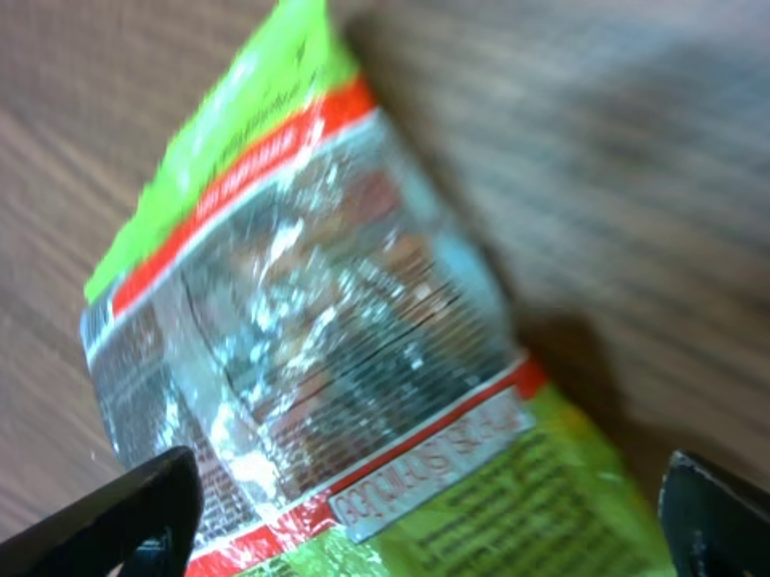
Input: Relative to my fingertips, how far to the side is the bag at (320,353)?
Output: left: 25 millimetres
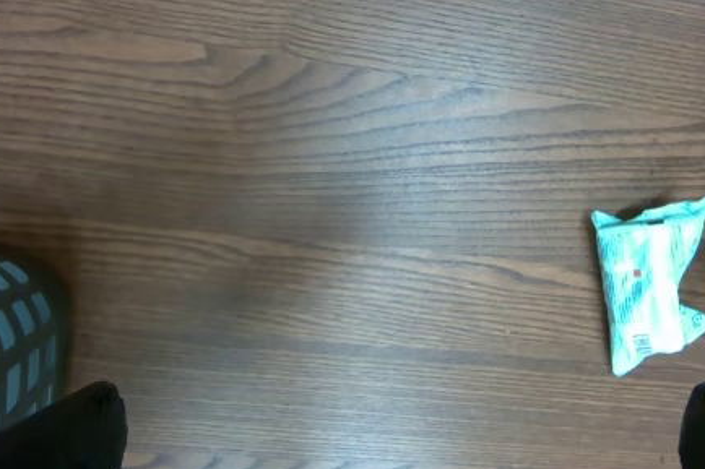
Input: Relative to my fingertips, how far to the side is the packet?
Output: right: 189 millimetres
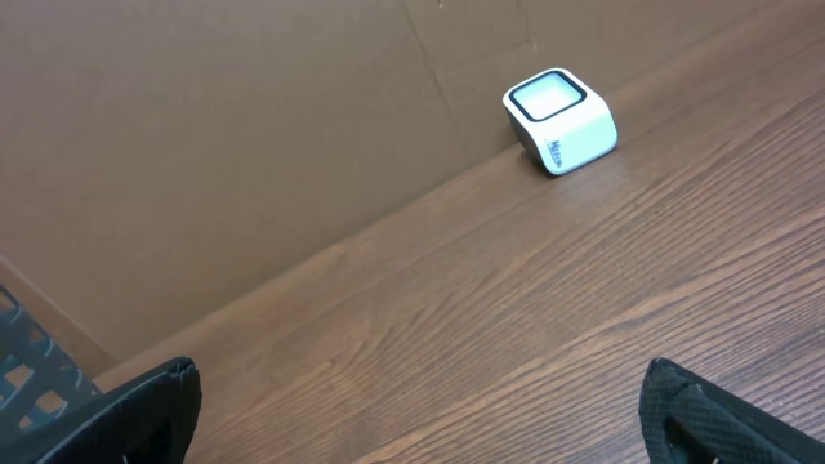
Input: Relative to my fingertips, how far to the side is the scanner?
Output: right: 166 millimetres
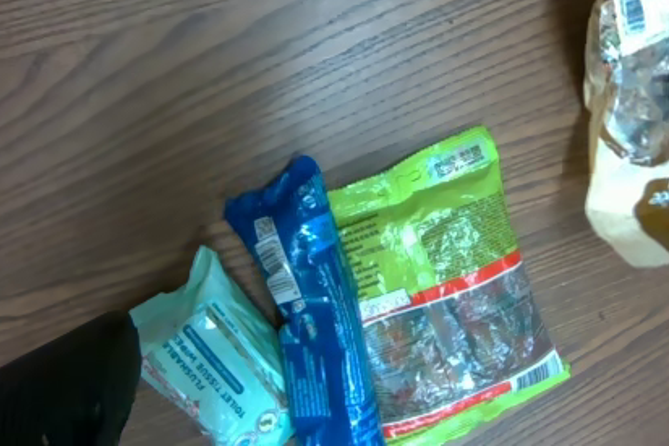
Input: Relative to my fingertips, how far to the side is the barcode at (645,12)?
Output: right: 138 millimetres
